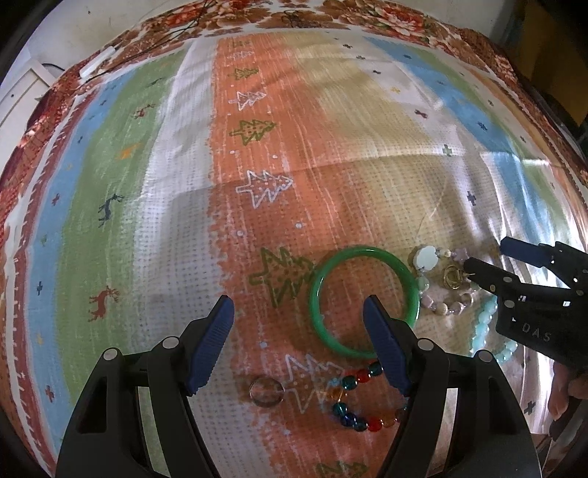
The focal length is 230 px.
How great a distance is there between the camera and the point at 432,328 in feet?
0.407

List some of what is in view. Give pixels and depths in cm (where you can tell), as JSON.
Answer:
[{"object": "shell-and-pink-bead bracelet", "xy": [428, 257]}, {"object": "multicoloured bead bracelet", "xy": [350, 417]}, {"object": "light blue bead bracelet", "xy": [484, 324]}, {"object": "green bangle", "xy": [321, 294]}, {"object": "cloth", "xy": [257, 110], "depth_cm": 19.7}, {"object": "clear ring", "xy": [266, 391]}]

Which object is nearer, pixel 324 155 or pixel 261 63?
pixel 324 155

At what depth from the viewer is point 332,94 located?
210mm

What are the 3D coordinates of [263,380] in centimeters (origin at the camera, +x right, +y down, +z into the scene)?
(-1.9, 7.8, 11.0)

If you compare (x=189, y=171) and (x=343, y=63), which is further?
(x=343, y=63)

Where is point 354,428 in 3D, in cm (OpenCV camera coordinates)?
(3.4, 11.0, 9.8)

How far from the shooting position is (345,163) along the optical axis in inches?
6.71

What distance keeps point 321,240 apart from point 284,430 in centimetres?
12.3

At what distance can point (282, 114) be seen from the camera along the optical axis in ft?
0.635

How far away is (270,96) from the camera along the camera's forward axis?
0.676ft

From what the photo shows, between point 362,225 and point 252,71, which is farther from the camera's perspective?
point 252,71

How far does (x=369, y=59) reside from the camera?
0.864 ft

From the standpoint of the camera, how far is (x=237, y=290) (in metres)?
0.130

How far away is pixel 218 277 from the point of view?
5.20 inches

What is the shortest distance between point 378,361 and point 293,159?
0.157 metres

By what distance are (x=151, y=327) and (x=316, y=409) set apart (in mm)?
113

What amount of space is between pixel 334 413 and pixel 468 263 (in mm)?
140
